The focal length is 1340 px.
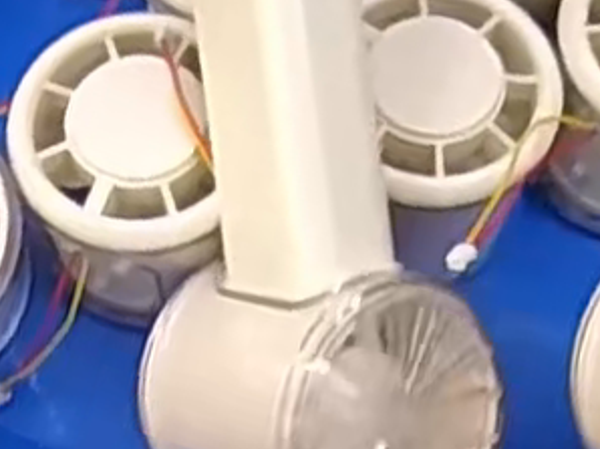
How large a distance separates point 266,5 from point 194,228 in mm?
53

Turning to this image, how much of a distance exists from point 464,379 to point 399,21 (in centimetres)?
8.3

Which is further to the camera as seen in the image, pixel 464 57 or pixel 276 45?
pixel 464 57

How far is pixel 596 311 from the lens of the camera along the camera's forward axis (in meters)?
0.242

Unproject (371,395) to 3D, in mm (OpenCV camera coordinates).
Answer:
(14, 35, 274)

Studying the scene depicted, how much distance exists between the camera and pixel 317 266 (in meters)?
0.264

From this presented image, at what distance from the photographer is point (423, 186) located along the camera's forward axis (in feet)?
0.937

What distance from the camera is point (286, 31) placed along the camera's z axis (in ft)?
0.854

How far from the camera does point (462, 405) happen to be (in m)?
0.277

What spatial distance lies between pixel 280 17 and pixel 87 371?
0.117 metres

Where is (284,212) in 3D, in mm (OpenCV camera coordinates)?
(-3, -2, 265)

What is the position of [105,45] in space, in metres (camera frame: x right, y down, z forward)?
(-0.044, -0.040, 0.300)

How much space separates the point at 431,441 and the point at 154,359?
6.2 centimetres

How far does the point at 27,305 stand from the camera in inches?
12.90

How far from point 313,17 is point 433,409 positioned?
0.083 meters

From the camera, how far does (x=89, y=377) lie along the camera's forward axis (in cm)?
33.3

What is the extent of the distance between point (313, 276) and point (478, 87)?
6.2 cm

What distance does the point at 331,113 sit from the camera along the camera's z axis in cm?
26.3

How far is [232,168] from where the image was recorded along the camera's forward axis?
0.909ft
